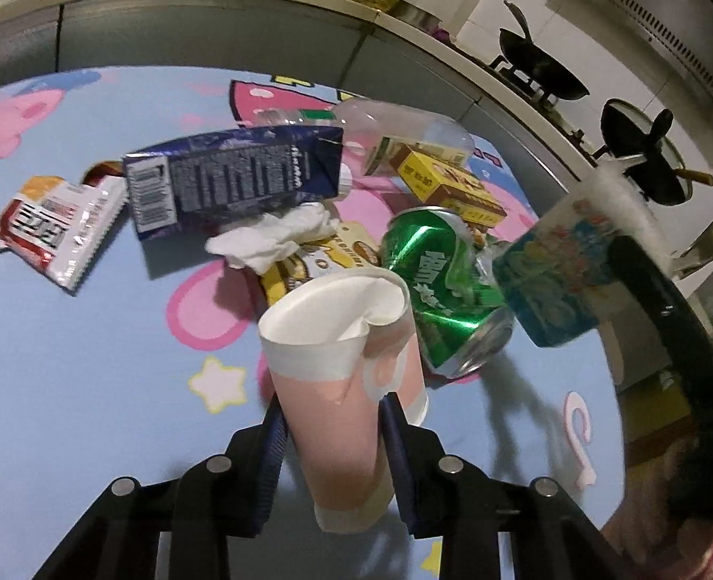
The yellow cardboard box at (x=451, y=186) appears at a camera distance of 22.9 centimetres.
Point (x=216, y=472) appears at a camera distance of 6.7 centimetres.
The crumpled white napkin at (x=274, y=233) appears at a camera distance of 13.9 centimetres.
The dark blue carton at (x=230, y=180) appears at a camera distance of 14.4 centimetres.
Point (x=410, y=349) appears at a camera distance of 13.0 centimetres.
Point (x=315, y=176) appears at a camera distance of 17.3 centimetres.
